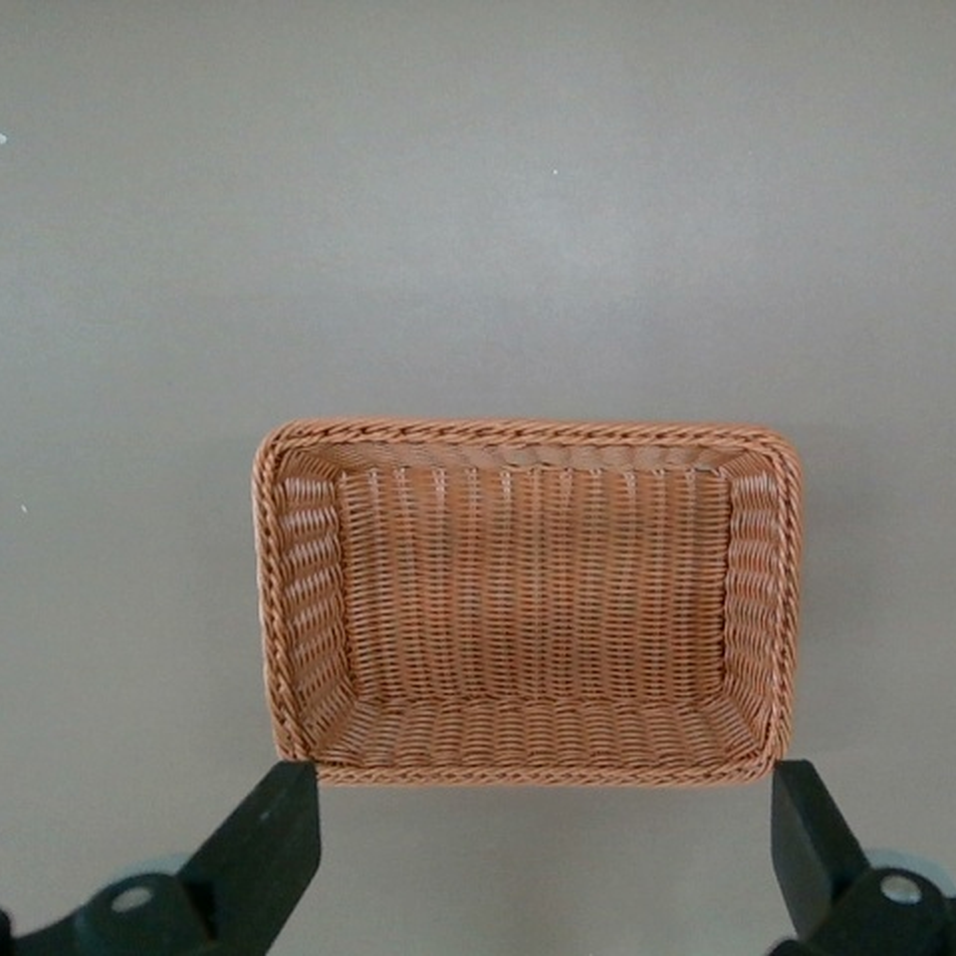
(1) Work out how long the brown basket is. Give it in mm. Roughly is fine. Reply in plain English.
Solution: The estimated length of the brown basket is 343 mm.
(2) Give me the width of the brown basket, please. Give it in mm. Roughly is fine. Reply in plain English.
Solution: Edge to edge, the brown basket spans 242 mm.
